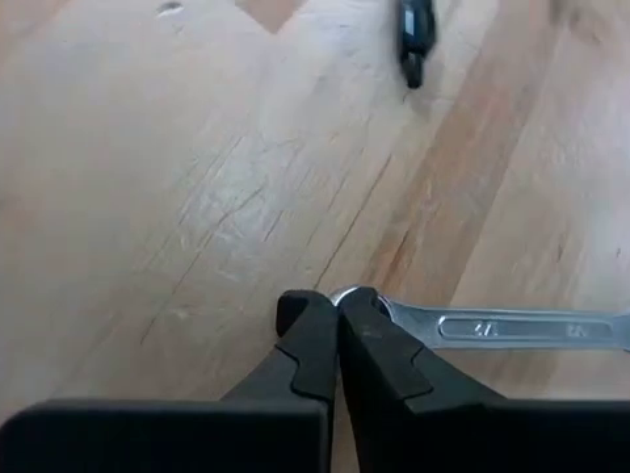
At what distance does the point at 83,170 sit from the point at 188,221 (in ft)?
0.096

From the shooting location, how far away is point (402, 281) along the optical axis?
0.131 m

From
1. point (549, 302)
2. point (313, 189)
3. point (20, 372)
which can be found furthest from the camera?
point (549, 302)

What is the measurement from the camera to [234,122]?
0.120 m

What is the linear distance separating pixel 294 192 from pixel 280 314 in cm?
3.5

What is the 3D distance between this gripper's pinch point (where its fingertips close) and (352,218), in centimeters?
3.2

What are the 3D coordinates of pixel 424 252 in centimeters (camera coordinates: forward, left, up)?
(13.5, -3.4, -0.5)

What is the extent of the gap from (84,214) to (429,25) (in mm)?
118

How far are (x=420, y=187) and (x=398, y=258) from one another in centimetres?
2.5

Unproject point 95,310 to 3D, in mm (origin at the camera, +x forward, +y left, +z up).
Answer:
(105, 55, -19)

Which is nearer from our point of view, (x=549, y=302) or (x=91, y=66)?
(x=91, y=66)

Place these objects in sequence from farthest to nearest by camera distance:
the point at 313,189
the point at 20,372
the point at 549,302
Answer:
the point at 549,302 → the point at 313,189 → the point at 20,372

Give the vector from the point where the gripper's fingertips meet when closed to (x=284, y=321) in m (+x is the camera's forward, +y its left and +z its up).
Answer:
(0.004, 0.015, -0.003)

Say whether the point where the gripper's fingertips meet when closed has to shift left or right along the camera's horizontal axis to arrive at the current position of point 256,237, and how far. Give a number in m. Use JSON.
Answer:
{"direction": "left", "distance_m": 0.023}

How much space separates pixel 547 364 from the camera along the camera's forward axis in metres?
0.140

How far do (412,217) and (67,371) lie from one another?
105 mm

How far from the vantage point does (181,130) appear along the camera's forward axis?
11.5cm

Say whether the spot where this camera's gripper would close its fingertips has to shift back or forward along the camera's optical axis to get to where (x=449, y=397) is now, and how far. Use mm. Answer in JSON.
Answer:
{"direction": "back", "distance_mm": 51}

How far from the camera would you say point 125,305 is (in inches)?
4.22

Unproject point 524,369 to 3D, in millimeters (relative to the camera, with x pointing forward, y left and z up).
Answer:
(135, -66, -42)

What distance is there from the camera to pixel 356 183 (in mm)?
130

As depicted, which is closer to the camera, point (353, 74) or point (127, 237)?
point (127, 237)

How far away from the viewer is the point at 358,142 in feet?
0.434

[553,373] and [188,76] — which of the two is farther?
[553,373]

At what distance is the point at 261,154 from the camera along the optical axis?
0.122 m

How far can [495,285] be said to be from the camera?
0.468ft

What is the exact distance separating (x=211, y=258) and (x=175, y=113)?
0.134 ft
